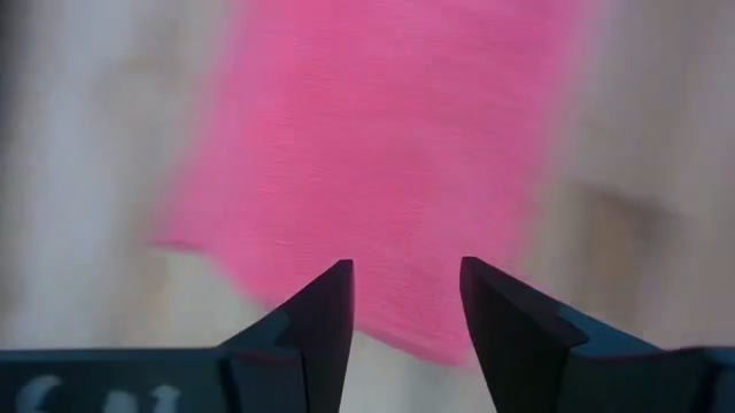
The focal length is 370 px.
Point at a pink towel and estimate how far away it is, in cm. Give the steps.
Pixel: (369, 160)
Opposite edges: (213, 92), (533, 188)
Size in pixels = sqrt((533 - 213)^2 + (188 - 92)^2) = 334 px
True size: about 16.1 cm
Depth = focal length * true size / size in pixels = 370 * 16.1 / 334 = 17.8 cm
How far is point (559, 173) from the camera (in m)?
0.154
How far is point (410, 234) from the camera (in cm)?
16.9
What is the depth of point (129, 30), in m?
0.200
